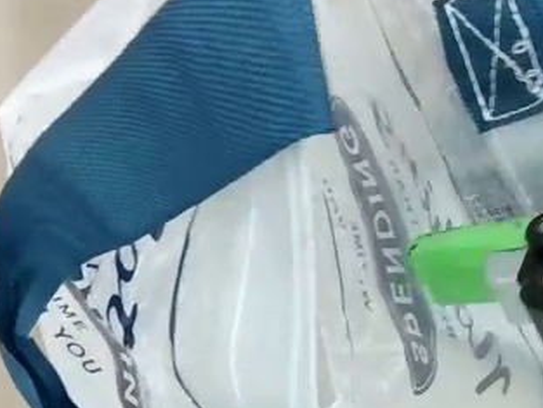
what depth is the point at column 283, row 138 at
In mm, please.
108

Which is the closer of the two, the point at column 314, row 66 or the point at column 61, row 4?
point at column 314, row 66

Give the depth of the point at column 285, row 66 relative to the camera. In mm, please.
105

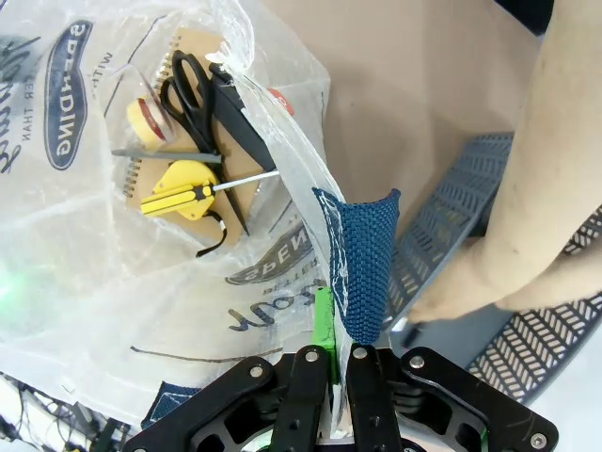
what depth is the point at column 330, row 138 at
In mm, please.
344

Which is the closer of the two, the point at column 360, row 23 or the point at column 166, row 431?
point at column 166, row 431

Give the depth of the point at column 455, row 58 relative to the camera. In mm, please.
316

